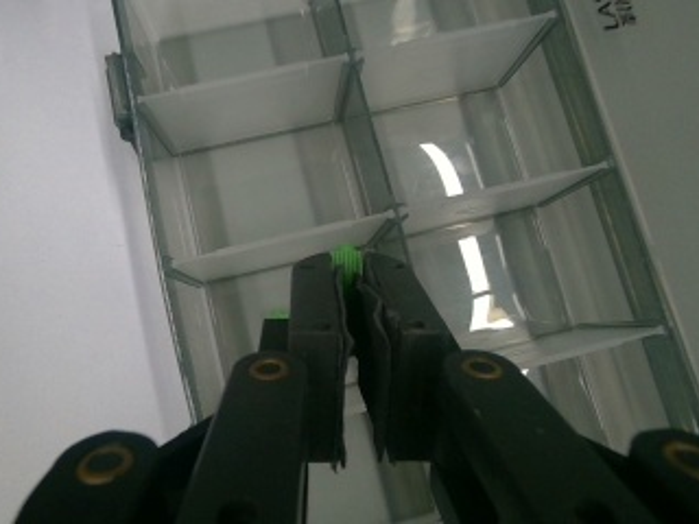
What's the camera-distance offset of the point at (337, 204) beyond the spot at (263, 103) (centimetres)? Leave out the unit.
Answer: 2.4
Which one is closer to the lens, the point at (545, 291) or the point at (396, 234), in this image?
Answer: point at (396, 234)
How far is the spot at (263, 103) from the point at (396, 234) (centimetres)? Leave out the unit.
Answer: 6.1
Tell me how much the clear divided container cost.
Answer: Can't tell from the photo.
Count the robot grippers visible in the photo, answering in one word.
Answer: One
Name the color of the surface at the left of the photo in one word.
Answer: White
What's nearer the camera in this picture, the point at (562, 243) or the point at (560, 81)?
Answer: point at (560, 81)
